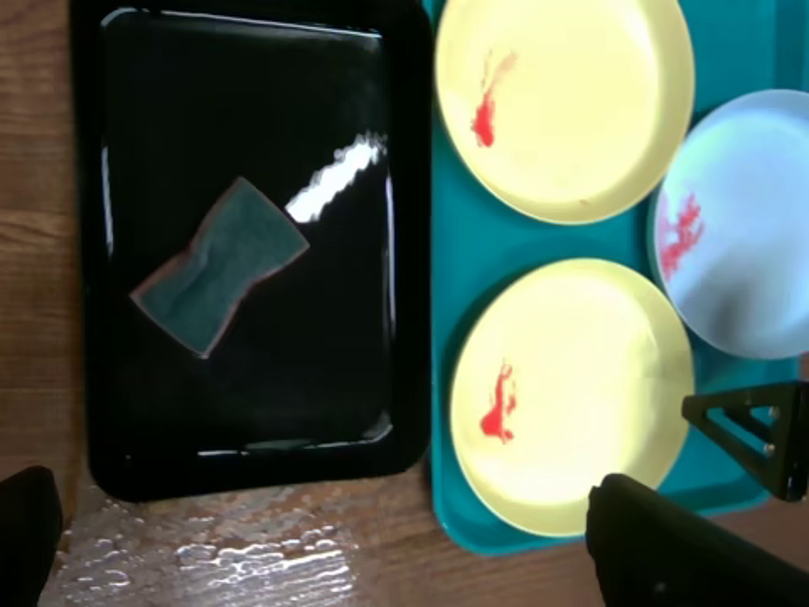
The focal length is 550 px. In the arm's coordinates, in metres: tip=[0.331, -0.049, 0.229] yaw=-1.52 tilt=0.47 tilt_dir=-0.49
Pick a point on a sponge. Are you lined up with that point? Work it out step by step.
Sponge: pixel (219, 267)
Going straight down, the gripper lands at: (223, 340)
Gap right in the image ≈ -0.003 m
Gap up in the image ≈ 0.042 m
Image right, in the arm's axes = (cos(yaw), sin(yaw)) = (cos(-1.52), sin(-1.52)) = (0.051, -0.999)
Image up, in the arm's axes = (-sin(yaw), cos(yaw)) = (0.999, 0.051)
Move = gap right * image right + gap up * image up = -0.003 * (0.051, -0.999) + 0.042 * (0.999, 0.051) = (0.042, 0.005) m
Goal = tip + move = (0.331, -0.049) + (0.042, 0.005) = (0.373, -0.044) m
Distance to move = sqrt(0.042^2 + 0.005^2) = 0.042 m
Lined up (within 0.02 m)? 0.042 >= 0.02, so no
